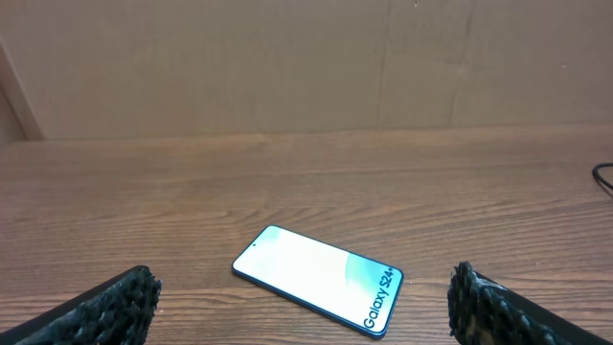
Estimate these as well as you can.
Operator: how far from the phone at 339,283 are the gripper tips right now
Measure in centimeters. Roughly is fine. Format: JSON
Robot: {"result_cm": 20}
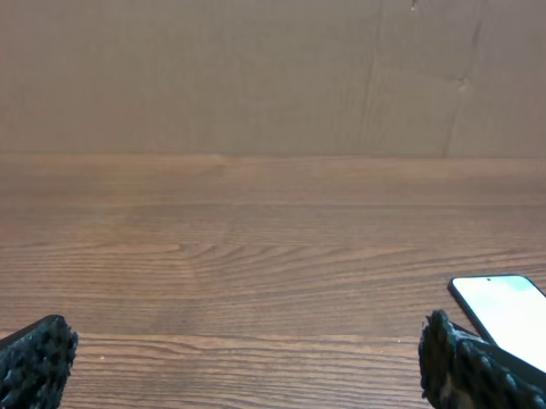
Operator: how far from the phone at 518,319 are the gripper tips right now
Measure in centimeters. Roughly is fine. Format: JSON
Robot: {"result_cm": 31}
